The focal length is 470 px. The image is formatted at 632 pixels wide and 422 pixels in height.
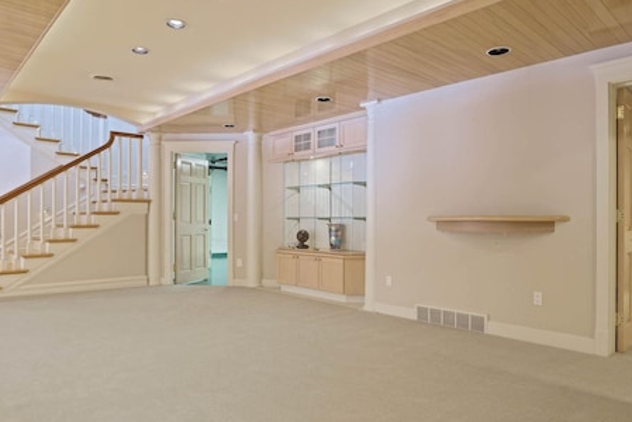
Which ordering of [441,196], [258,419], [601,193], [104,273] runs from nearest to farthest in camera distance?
[258,419]
[601,193]
[441,196]
[104,273]

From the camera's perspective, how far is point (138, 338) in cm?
401

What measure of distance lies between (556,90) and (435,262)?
1.93 m

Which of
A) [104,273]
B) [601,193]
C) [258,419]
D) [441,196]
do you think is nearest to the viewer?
[258,419]

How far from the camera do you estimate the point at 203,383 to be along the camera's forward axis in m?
2.90

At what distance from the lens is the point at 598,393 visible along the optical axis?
2.78 metres

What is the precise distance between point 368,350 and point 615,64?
293 cm

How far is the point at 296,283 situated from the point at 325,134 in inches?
83.7

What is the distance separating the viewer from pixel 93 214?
22.8 ft

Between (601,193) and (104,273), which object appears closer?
(601,193)

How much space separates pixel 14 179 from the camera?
30.1ft

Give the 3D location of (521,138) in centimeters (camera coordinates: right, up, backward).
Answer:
(184, 64, -416)

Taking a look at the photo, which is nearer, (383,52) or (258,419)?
(258,419)

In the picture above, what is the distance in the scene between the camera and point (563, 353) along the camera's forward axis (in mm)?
3636

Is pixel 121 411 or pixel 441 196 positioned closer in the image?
pixel 121 411

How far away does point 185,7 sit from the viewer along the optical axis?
375 centimetres

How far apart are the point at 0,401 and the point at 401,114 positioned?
4.28m

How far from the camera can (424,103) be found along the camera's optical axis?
4926 millimetres

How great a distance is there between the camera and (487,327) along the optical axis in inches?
170

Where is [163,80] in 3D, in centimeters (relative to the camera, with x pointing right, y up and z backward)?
(-183, 157, -569)

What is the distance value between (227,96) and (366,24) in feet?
6.43

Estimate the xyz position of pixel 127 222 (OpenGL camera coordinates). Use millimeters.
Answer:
(-2887, -188, -7195)

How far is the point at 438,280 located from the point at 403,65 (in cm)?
214
